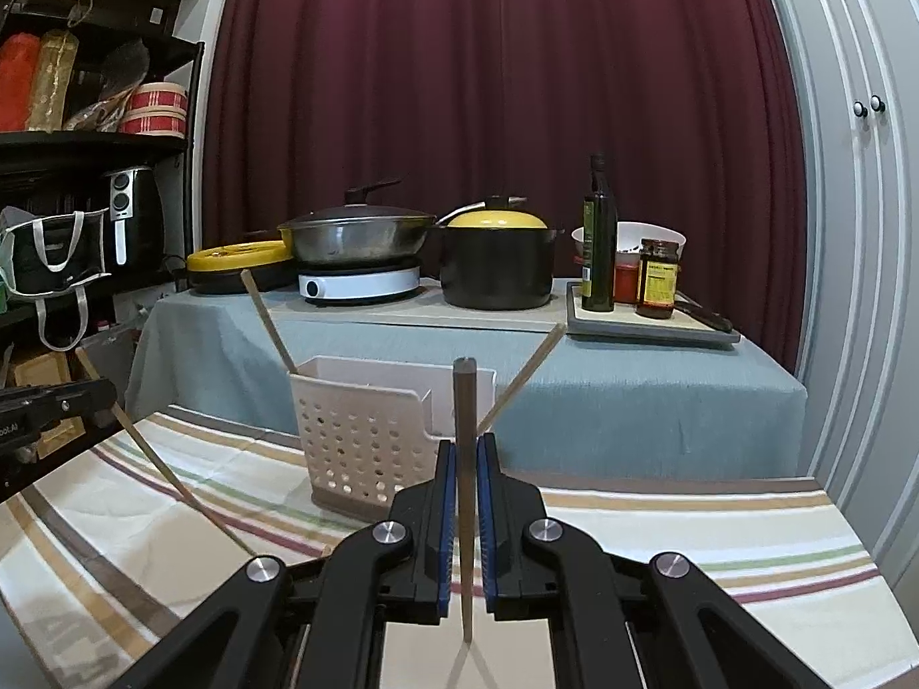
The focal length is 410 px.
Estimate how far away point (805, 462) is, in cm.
74.1
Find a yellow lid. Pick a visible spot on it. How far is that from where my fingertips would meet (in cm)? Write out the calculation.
Where the fingertips would meet: pixel (470, 463), depth: about 12.9 cm
Yellow lid: pixel (484, 219), depth: about 68.4 cm
Ahead = object depth - fingertip depth = 68.4 - 12.9 = 55.5 cm
Right of the fingertips: about 3.0 cm
Down from the fingertips: about -26.6 cm
Distance = sqrt(ahead^2 + right^2 + down^2) = sqrt(55.5^2 + 3.0^2 + (-26.6)^2) = 61.6 cm
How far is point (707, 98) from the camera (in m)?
0.758
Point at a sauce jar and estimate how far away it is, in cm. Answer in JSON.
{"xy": [658, 257], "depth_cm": 59.5}
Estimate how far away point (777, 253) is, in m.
0.705
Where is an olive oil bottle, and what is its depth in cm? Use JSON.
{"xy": [599, 207], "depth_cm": 61.5}
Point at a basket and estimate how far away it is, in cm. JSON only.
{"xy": [373, 423], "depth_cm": 33.5}
